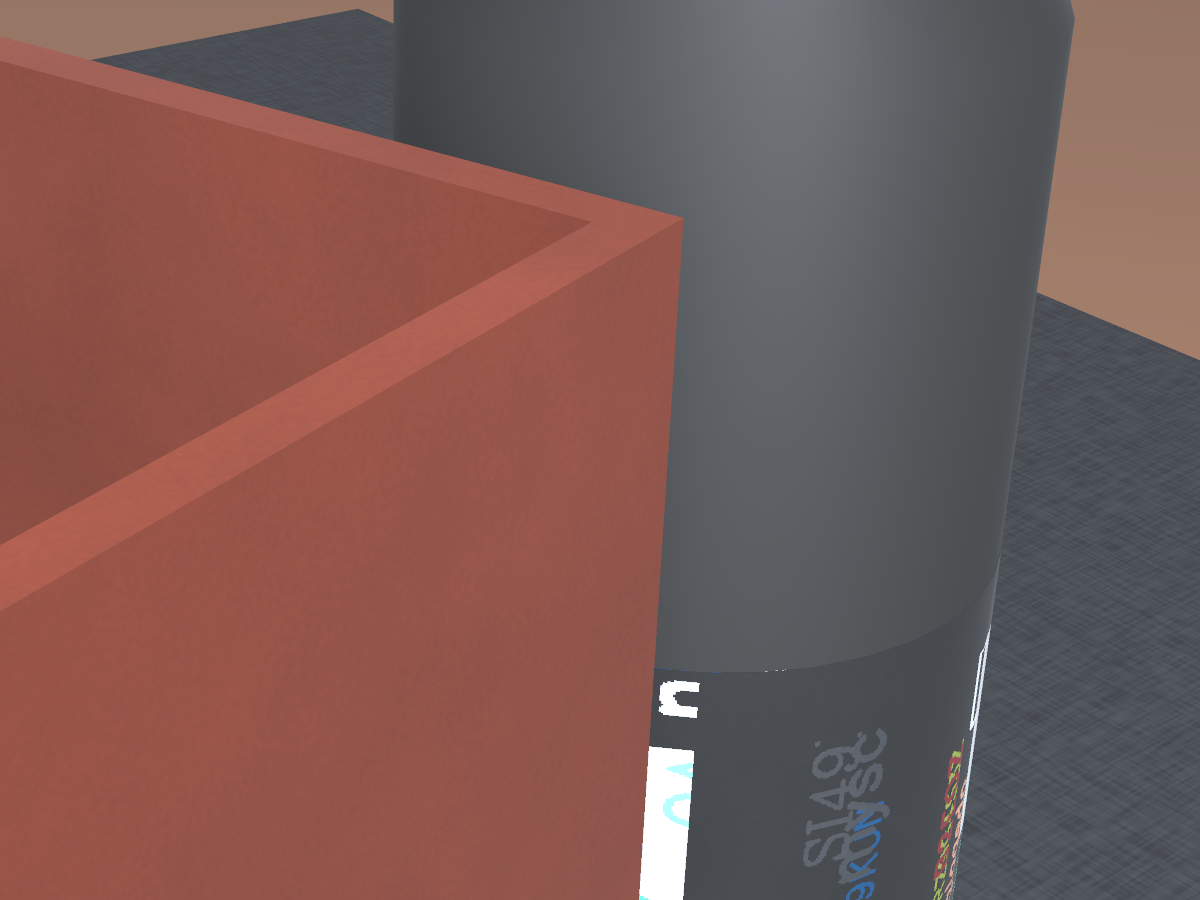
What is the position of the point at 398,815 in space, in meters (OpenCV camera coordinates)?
(-0.021, 0.038, 0.250)

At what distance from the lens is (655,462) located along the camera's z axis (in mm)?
279

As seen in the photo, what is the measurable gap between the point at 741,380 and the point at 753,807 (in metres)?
0.06

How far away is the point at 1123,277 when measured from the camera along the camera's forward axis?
3.21m

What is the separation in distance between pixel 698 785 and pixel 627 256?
0.09 m

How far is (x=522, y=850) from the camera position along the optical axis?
27.8cm

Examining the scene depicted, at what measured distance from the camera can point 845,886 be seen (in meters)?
0.33

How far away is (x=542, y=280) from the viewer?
25.0cm

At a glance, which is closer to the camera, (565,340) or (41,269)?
(565,340)

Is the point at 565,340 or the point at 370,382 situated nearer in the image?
the point at 370,382

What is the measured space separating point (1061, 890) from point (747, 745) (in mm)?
236

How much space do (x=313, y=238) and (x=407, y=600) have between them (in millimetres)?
66

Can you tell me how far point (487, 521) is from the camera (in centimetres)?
24.9

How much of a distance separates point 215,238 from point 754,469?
73mm

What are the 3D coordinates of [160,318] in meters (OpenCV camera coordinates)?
(-0.057, -0.017, 0.308)

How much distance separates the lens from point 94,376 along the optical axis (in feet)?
1.05

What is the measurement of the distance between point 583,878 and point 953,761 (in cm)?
6.7

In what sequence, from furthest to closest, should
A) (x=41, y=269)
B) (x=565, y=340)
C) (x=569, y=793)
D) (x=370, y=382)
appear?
(x=41, y=269), (x=569, y=793), (x=565, y=340), (x=370, y=382)

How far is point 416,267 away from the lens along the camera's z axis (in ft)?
0.93

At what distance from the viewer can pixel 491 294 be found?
0.25m

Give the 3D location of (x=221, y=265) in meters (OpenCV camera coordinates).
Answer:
(-0.048, -0.023, 0.299)

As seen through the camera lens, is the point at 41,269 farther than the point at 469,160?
Yes

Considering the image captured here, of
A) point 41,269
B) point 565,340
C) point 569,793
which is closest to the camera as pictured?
point 565,340
